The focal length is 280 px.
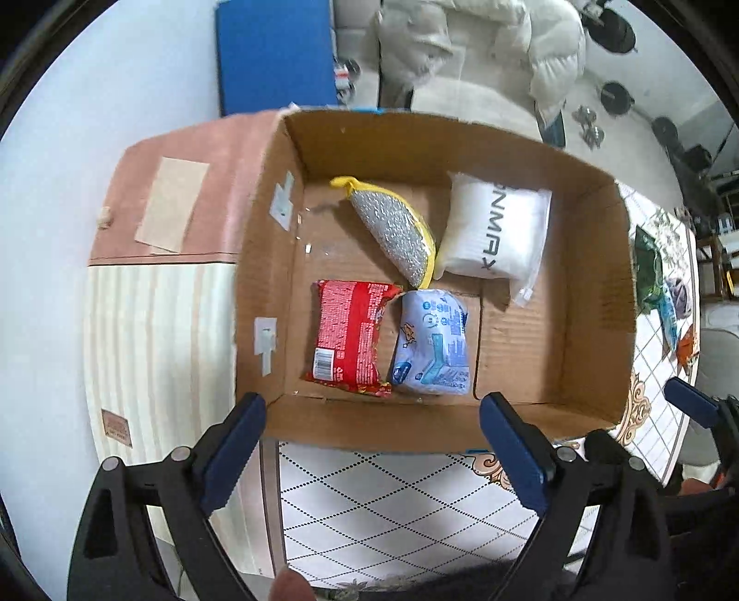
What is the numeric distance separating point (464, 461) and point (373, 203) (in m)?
0.29

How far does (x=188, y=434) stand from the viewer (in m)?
0.27

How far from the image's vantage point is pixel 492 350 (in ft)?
0.90

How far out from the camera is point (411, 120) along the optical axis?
0.19 meters

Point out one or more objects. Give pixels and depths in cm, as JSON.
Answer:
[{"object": "white pouch", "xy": [499, 231], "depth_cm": 22.3}, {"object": "pale blue tissue pack", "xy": [432, 342], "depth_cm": 23.4}, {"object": "cardboard box", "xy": [596, 296], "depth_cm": 22.8}, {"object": "red snack pack", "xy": [351, 338], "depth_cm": 23.7}]

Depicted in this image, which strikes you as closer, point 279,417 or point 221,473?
point 221,473

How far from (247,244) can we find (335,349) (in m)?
0.11

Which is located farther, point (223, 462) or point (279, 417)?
point (279, 417)

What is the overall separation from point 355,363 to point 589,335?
0.25 m

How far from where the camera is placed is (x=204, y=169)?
28.4 centimetres

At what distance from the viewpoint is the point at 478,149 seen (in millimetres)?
207

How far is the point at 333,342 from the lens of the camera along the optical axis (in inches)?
9.38

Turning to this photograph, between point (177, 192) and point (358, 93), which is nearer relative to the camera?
point (177, 192)

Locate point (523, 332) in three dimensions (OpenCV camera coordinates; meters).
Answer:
(0.165, 0.020, 0.275)

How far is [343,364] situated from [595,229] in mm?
295

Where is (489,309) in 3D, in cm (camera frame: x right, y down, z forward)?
(12.2, -0.4, 27.7)

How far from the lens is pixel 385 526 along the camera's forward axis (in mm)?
273

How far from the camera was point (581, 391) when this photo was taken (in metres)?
0.23
